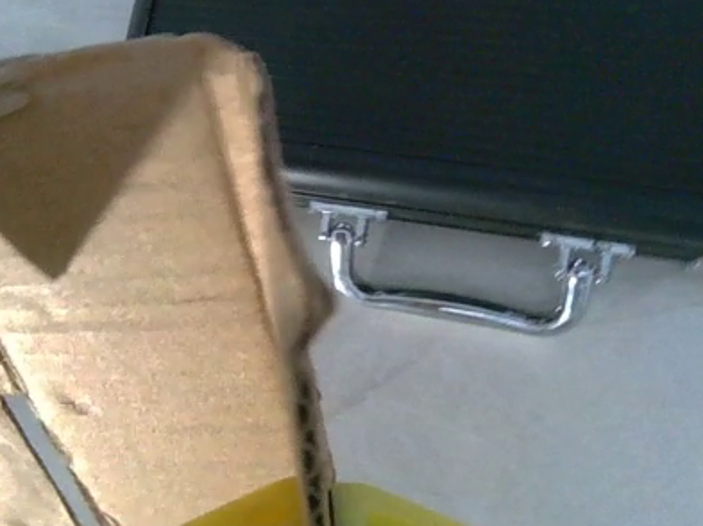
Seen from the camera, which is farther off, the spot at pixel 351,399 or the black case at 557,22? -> spot at pixel 351,399
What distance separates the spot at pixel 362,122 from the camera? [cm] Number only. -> 25.8
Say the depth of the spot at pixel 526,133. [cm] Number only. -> 24.6
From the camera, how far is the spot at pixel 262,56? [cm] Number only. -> 27.0
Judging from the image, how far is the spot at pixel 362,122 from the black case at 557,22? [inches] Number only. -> 3.0
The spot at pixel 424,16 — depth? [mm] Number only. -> 259
